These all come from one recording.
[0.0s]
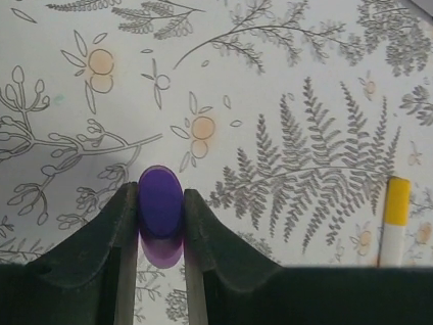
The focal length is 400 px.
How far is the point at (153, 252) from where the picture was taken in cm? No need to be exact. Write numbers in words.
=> Thirteen centimetres.
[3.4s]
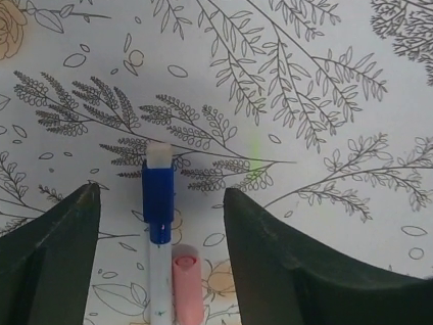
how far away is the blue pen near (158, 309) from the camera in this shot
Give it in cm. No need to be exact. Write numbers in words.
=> Eighteen centimetres.
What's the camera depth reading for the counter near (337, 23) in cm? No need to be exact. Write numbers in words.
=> Fifteen centimetres.
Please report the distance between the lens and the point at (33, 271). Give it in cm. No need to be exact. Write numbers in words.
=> Eight centimetres.
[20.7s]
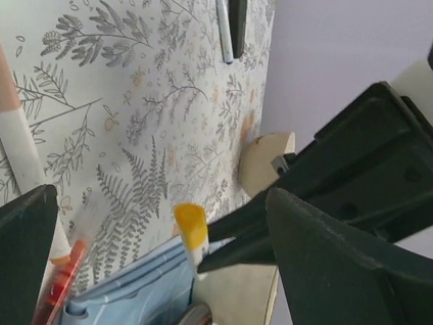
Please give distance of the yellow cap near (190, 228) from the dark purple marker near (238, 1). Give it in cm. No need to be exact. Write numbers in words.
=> Thirty-two centimetres.
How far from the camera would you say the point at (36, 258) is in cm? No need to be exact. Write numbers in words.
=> Twelve centimetres.
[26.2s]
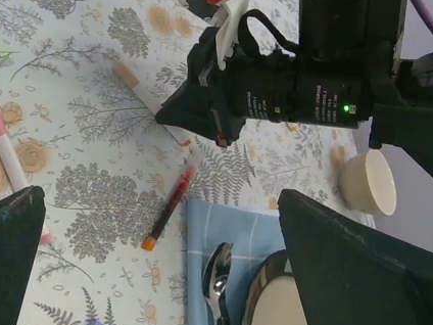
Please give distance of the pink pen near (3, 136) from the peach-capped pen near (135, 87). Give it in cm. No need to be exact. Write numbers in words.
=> Sixteen centimetres.
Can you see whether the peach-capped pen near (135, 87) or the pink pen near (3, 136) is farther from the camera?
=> The peach-capped pen.
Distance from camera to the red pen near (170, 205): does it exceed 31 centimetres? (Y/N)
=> Y.
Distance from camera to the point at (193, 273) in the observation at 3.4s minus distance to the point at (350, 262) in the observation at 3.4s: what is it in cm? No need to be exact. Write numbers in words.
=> Eight centimetres.
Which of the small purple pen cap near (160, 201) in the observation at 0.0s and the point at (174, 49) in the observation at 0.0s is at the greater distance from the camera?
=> The point at (174, 49) in the observation at 0.0s.
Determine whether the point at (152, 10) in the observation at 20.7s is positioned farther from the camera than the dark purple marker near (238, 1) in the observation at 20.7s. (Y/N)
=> N.
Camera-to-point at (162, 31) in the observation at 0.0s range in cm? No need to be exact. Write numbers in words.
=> Seventeen centimetres.
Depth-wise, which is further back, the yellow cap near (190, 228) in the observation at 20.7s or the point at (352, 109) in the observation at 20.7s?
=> The point at (352, 109) in the observation at 20.7s.
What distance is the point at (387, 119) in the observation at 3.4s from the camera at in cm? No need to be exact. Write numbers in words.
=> Seventeen centimetres.
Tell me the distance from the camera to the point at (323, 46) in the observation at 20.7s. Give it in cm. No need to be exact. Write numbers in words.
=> Sixty-eight centimetres.
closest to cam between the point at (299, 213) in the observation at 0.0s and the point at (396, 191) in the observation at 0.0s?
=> The point at (299, 213) in the observation at 0.0s.
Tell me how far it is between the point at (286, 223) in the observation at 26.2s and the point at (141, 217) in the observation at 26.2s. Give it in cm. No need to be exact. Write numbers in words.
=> Twenty-seven centimetres.
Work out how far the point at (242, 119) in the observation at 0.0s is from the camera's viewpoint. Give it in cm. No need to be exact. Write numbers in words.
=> Twenty centimetres.
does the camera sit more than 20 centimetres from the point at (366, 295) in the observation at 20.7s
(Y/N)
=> N.
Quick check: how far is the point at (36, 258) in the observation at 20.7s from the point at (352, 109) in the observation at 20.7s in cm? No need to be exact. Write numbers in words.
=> Seventeen centimetres.
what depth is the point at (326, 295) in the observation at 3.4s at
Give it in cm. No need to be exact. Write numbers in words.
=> Six centimetres.
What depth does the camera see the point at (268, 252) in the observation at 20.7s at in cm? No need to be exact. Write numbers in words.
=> Twenty-two centimetres.
